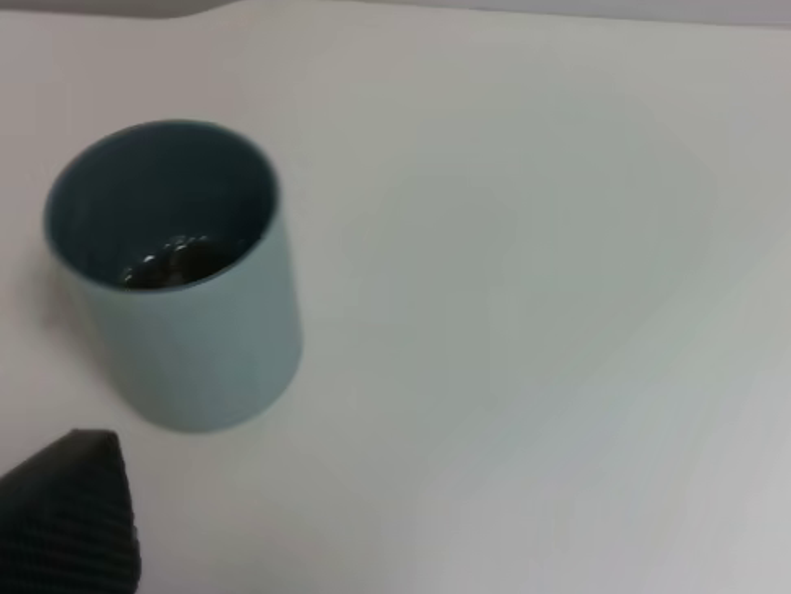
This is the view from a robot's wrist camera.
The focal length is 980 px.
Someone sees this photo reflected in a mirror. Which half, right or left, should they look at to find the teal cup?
right
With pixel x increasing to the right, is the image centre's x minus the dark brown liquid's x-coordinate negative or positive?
positive
